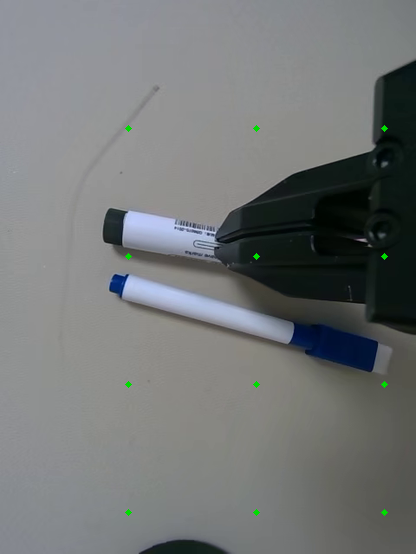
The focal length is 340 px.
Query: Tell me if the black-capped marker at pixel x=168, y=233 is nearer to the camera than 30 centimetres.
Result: yes
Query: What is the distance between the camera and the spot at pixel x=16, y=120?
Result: approximately 14.1 centimetres
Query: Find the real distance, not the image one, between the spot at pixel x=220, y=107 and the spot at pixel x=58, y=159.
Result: approximately 7.3 centimetres
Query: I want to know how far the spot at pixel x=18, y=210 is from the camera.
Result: approximately 13.7 centimetres
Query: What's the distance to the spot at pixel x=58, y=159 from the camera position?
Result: approximately 14.0 centimetres
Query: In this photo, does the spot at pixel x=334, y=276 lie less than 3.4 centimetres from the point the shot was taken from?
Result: no
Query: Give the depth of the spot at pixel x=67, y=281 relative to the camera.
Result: approximately 13.5 centimetres
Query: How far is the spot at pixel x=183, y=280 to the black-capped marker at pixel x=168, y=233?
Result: approximately 2.1 centimetres
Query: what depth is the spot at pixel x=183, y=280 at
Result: approximately 13.9 centimetres
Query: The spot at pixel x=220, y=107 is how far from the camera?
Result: approximately 15.0 centimetres
